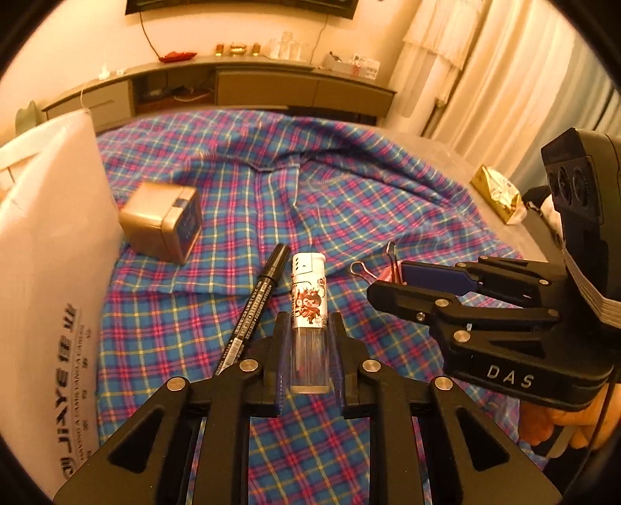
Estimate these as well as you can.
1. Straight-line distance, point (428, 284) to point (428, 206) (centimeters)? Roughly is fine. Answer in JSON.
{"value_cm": 14}
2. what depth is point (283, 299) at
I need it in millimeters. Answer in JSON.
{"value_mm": 176}
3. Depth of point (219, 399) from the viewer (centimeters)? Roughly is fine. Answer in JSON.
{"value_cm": 6}
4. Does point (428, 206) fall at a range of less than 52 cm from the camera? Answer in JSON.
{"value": true}
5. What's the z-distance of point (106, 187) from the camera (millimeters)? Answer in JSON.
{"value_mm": 130}
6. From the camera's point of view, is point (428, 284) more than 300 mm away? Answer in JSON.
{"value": false}
